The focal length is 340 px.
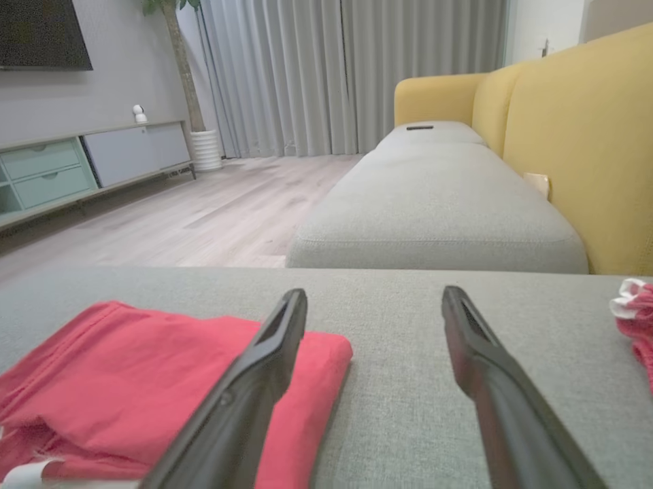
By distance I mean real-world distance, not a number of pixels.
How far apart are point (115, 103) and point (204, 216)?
150.3cm

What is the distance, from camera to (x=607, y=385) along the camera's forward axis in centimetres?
19.5

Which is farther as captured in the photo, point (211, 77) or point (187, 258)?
point (211, 77)

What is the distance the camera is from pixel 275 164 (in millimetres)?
3596

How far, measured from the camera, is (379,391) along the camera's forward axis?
0.22 metres

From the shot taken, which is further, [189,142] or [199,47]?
[199,47]

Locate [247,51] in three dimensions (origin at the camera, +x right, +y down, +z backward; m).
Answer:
(-0.795, -1.986, -3.720)

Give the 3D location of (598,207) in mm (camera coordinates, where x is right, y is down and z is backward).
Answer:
(483, -69, -541)

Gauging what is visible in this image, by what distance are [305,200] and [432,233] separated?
163.5cm

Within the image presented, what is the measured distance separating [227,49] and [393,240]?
154.77 inches

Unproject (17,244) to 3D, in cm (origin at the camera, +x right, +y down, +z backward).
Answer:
(-164.9, 0.2, -195.3)

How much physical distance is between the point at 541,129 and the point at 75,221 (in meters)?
2.54

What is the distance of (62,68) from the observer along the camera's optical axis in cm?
235.9

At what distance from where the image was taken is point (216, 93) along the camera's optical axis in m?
3.99

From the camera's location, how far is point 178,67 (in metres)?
3.26

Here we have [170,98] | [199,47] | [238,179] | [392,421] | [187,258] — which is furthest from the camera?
[199,47]

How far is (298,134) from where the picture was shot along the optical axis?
389.4 centimetres

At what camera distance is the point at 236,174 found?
3.26m

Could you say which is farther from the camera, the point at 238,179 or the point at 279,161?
the point at 279,161

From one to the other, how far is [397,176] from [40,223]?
2.45 metres

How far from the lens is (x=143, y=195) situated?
2.74m

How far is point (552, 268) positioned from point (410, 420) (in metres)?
0.47

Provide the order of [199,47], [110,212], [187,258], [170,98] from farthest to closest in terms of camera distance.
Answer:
[199,47], [170,98], [110,212], [187,258]
